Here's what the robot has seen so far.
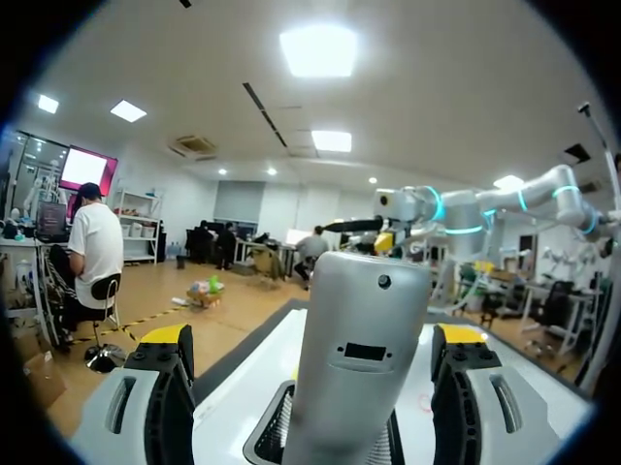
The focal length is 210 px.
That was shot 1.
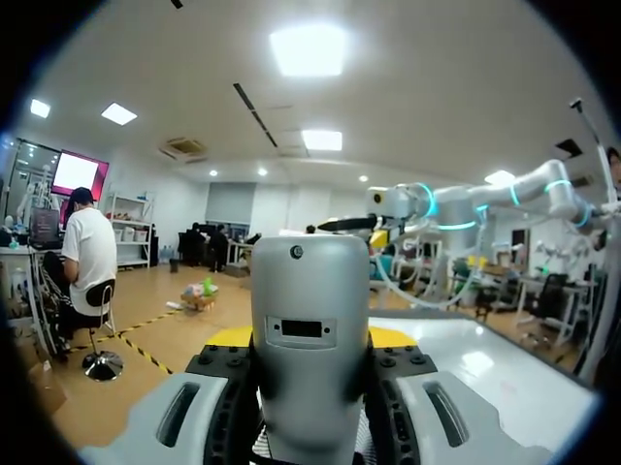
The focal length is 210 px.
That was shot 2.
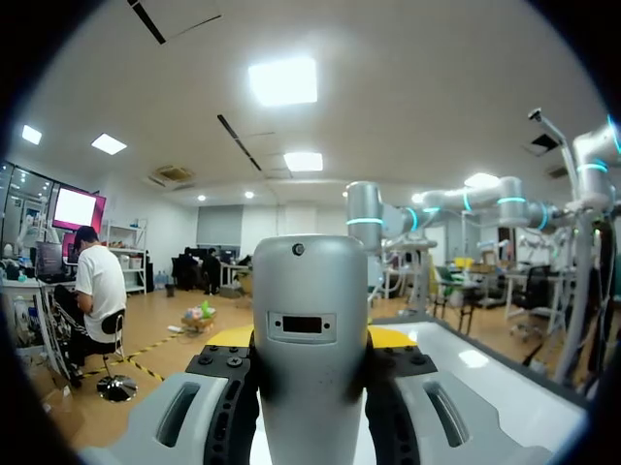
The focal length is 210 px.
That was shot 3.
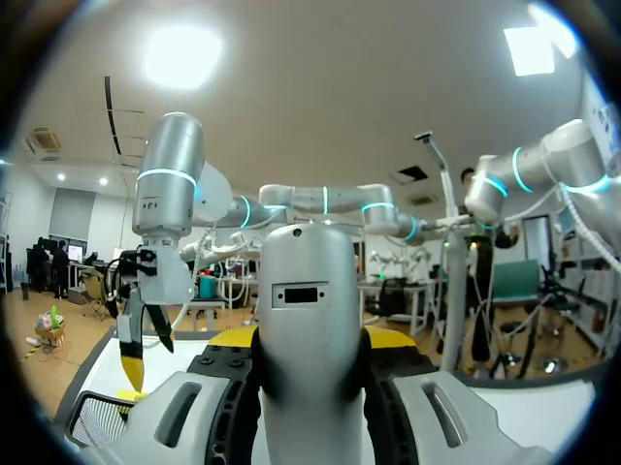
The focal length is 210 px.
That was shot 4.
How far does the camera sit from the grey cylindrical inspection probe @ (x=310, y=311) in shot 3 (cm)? Roughly 7 cm from the viewpoint.
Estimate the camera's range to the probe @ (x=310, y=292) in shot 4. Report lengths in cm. It's 8 cm away.
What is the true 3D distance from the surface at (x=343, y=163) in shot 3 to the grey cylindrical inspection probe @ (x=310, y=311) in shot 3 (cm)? Estimated: 359 cm.
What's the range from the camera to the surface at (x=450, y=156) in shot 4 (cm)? About 238 cm.
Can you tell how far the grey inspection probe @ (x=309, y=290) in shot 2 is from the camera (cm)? I'd estimate 7 cm.
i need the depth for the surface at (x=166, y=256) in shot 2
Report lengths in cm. It's about 424 cm away.
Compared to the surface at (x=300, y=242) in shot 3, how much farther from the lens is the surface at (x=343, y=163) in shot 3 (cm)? Something like 328 cm.
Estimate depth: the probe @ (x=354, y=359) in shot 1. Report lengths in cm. Approximately 7 cm.
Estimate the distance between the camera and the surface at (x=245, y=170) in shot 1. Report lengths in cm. I'd estimate 460 cm.
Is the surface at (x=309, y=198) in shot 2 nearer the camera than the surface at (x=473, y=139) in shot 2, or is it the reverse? The surface at (x=473, y=139) in shot 2 is closer to the camera.
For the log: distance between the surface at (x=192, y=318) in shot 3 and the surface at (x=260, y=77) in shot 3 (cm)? Just about 271 cm.
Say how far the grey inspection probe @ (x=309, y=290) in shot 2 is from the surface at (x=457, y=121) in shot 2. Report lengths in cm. approx 293 cm
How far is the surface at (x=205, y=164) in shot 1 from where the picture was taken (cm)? That's 423 cm.
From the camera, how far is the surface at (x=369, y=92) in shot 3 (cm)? That's 165 cm.
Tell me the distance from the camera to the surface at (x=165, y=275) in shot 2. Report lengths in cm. Depth: 322 cm.
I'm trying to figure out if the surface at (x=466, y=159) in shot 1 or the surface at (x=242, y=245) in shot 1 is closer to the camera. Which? The surface at (x=466, y=159) in shot 1 is in front.
